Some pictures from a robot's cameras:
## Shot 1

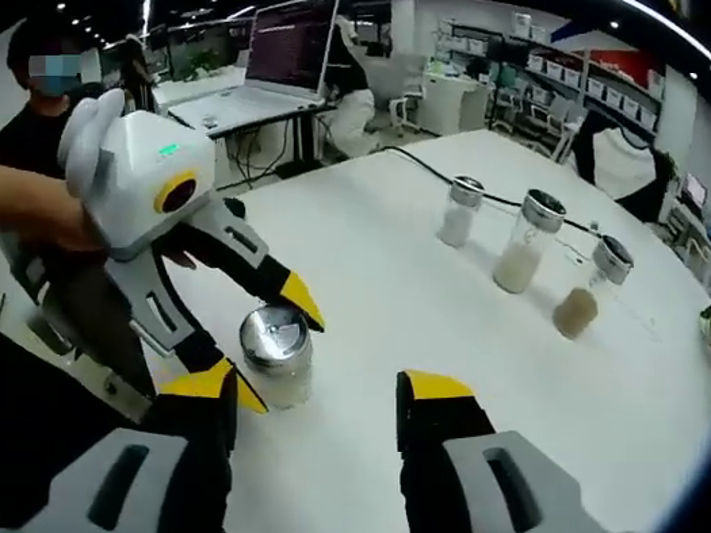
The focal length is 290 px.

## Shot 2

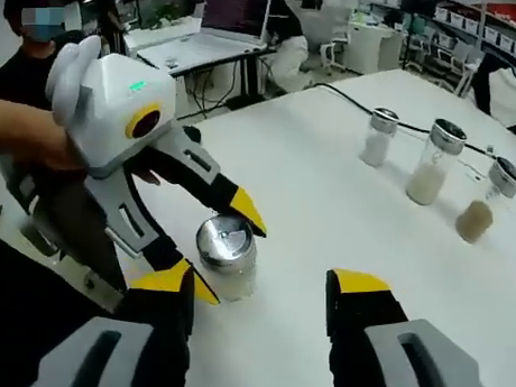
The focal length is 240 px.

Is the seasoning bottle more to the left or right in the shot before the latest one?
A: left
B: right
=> B
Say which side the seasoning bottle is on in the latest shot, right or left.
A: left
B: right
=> B
